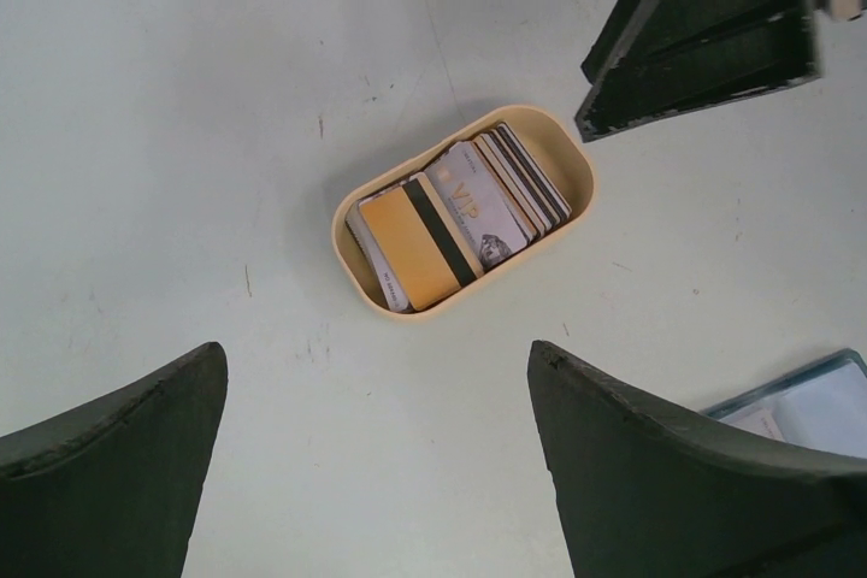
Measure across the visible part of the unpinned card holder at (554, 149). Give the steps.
Real span ≈ 19.0 cm
Edge pixels: (350, 277), (579, 147)
Span in the image = sqrt((579 - 350)^2 + (277 - 147)^2) = 263 px
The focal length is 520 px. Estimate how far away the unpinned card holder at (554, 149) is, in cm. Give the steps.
Distance from the camera = focal length * real span / span in the image = 520 * 19.0 / 263 = 37.6 cm
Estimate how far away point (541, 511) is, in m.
0.354
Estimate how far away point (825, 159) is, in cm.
41.1
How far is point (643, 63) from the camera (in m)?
0.196
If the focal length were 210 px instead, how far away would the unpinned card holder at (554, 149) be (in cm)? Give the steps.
Distance from the camera = focal length * real span / span in the image = 210 * 19.0 / 263 = 15.2 cm
